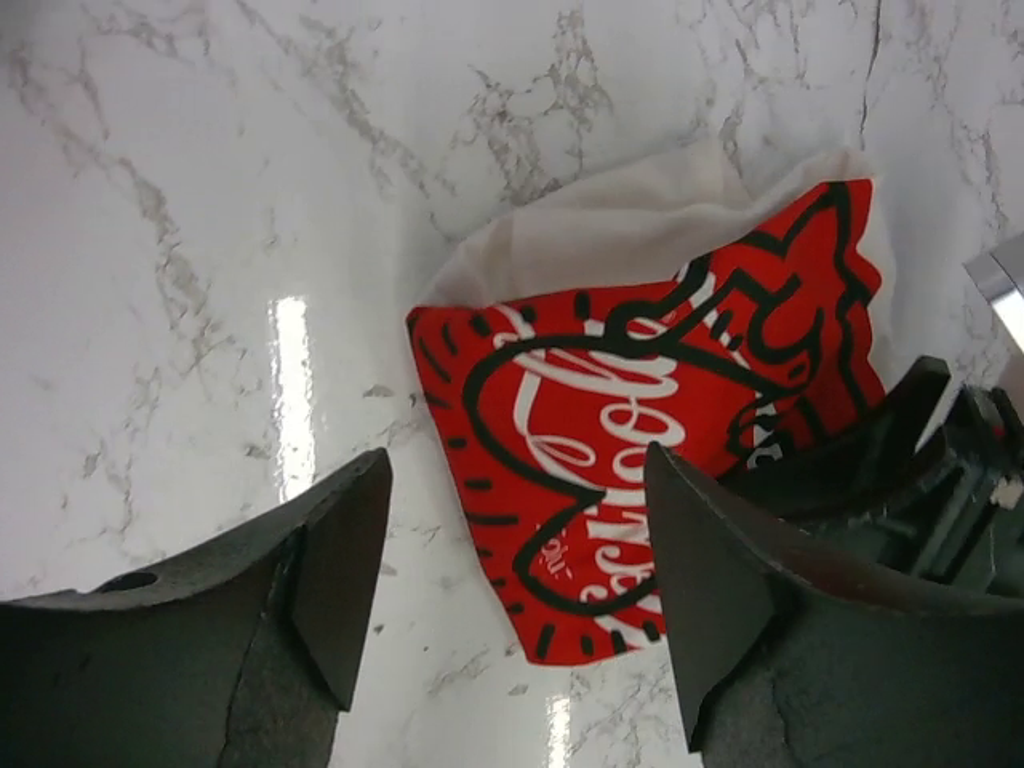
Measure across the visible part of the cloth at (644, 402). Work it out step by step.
Physical size ≈ 22.6 cm
Endpoints: (450, 467), (888, 321)
Size in the image = √((888 - 450)² + (467 - 321)²) = 462 px
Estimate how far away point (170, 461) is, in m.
0.286
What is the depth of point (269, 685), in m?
0.079
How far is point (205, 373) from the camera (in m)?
0.281
